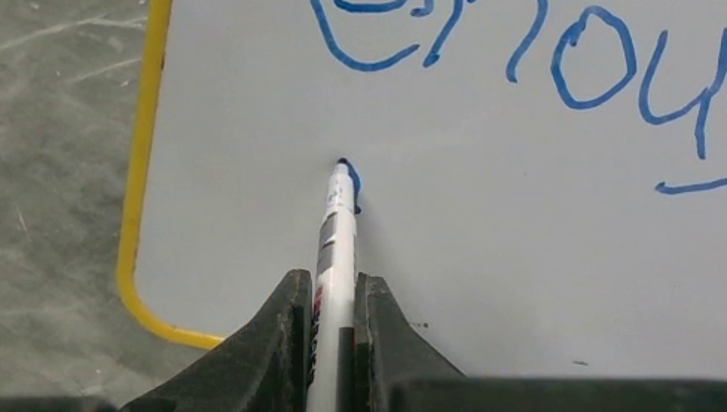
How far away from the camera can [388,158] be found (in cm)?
21.0

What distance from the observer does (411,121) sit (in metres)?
0.205

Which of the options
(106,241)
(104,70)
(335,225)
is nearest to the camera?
(335,225)

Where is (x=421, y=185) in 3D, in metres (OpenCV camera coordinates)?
(0.019, -0.007, 0.214)

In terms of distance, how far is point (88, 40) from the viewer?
306mm

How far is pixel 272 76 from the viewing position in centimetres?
19.8

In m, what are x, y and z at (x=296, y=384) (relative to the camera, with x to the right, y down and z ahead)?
(-0.011, 0.030, 0.108)

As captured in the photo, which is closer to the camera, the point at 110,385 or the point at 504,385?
the point at 504,385

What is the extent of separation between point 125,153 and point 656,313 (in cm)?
22.8

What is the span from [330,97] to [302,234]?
49 millimetres

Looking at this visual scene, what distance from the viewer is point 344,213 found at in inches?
6.95

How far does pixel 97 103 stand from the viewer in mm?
293

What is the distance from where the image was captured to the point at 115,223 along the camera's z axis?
0.271 meters

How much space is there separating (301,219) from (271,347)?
0.120m

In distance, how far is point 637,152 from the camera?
0.211 meters

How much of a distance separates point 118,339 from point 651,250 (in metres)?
0.203

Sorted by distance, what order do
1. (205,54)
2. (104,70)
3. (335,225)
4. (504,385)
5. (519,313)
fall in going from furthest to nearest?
(104,70)
(519,313)
(205,54)
(335,225)
(504,385)

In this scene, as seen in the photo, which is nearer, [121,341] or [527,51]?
[527,51]

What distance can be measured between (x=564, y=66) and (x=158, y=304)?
0.159 m

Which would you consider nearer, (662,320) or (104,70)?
(662,320)

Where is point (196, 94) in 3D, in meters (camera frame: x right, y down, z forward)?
(-0.051, -0.034, 0.200)

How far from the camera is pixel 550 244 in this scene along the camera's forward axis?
225 mm

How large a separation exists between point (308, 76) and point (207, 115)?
0.112 ft
